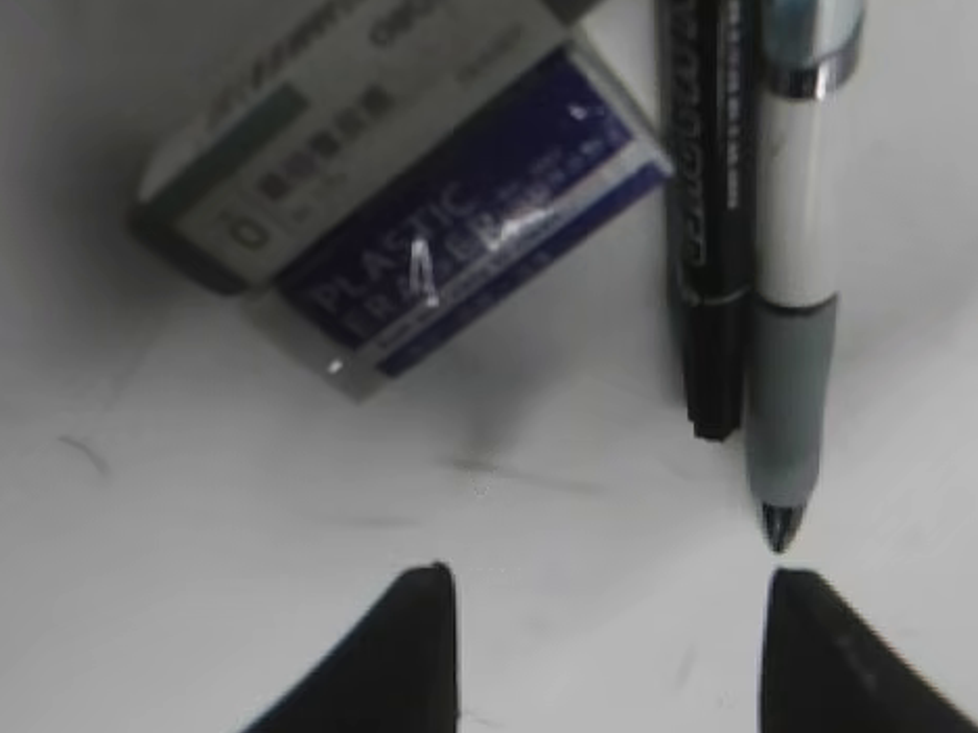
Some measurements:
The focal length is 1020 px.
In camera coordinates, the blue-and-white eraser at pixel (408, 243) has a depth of 0.116 m.
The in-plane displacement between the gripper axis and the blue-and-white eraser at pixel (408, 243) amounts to 0.023 m left and 0.048 m up.
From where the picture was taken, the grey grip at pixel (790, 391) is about 0.146 m away.
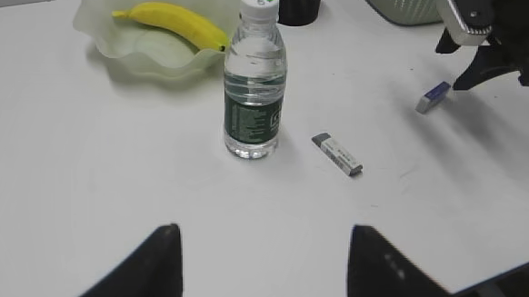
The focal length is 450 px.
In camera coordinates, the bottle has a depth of 0.398 m.
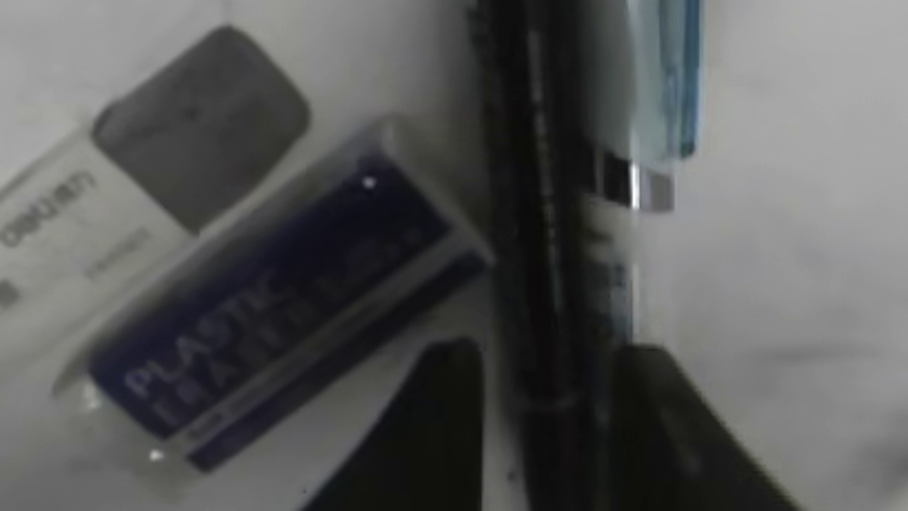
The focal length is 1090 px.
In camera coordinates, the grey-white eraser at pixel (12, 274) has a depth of 0.117 m.
